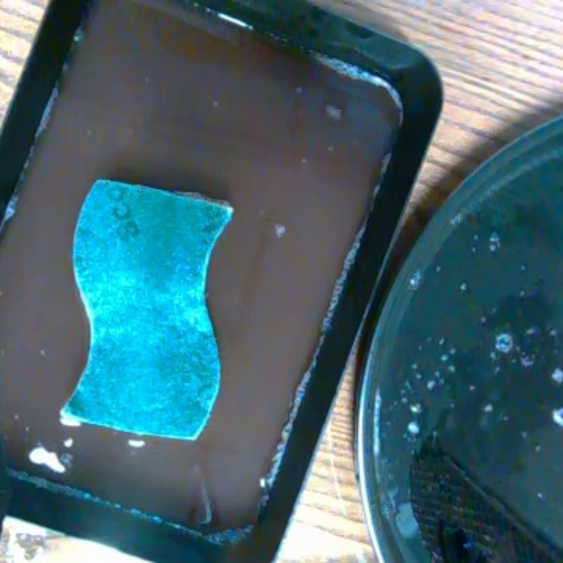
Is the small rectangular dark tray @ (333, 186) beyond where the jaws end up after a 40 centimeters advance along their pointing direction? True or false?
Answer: false
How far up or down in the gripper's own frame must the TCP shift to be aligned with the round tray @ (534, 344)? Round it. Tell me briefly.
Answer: Shift 8 centimeters down.
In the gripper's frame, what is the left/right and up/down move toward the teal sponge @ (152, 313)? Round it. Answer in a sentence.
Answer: It's 3 centimeters left and 6 centimeters down in the gripper's frame.
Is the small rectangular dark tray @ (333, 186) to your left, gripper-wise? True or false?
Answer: false
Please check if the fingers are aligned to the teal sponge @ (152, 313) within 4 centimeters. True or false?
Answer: false
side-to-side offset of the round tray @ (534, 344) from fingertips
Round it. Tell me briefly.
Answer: Best guess: 18 centimeters right.
